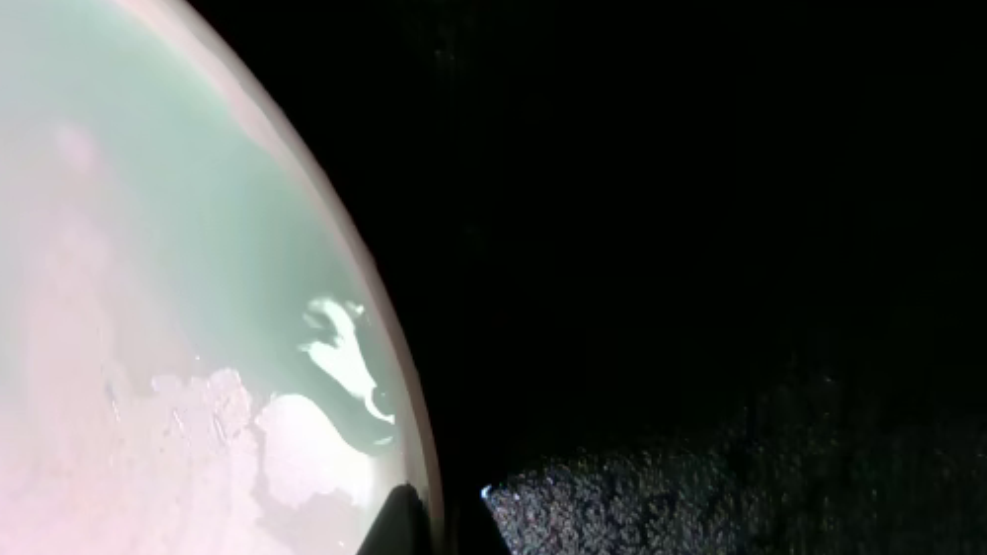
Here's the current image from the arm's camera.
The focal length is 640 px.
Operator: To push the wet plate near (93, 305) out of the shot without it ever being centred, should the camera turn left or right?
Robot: Right.
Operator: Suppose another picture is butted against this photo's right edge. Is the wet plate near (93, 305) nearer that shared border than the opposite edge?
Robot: No.
